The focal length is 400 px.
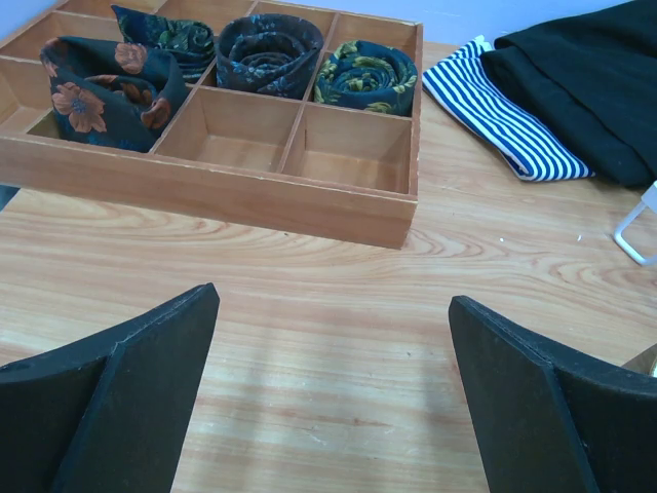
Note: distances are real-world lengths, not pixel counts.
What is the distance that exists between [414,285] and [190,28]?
0.27 meters

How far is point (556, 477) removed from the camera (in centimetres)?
7.9

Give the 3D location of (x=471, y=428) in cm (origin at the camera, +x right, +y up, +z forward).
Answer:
(7.4, -9.6, 21.5)

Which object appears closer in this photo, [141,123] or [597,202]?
[141,123]

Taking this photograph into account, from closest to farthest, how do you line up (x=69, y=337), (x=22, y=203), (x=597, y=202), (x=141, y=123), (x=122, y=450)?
1. (x=122, y=450)
2. (x=69, y=337)
3. (x=141, y=123)
4. (x=22, y=203)
5. (x=597, y=202)

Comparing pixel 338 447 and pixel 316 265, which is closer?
pixel 338 447

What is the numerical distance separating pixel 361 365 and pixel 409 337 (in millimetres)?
35

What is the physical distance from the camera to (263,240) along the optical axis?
11.10 inches

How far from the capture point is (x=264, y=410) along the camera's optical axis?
21.3 cm

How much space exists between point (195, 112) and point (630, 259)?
349mm

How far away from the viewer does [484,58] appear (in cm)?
41.8

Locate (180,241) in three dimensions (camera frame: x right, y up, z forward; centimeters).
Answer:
(-10.7, 0.6, 27.6)

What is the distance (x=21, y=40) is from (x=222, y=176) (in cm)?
24.2

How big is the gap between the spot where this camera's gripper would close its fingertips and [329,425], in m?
0.10

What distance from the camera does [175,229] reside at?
0.28m

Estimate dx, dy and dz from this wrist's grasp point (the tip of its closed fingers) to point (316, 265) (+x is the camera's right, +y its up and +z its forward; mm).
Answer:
(-12, 8, 124)

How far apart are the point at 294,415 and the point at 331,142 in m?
0.21

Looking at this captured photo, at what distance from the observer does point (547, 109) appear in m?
0.37

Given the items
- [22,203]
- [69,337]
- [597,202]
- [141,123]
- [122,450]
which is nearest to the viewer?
[122,450]

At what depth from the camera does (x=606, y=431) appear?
0.06 meters

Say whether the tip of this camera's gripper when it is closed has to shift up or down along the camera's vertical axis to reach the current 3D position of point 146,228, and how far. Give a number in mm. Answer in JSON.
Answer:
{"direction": "up", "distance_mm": 34}

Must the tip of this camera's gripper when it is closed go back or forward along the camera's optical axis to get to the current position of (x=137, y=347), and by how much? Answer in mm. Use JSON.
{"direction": "back", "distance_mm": 58}

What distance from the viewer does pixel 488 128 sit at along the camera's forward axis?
1.176ft

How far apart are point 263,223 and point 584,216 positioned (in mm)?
256

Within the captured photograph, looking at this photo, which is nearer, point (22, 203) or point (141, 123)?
point (141, 123)

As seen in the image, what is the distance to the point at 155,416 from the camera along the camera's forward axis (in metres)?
0.10

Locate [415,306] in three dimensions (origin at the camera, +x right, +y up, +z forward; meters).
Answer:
(0.052, -0.036, 0.259)
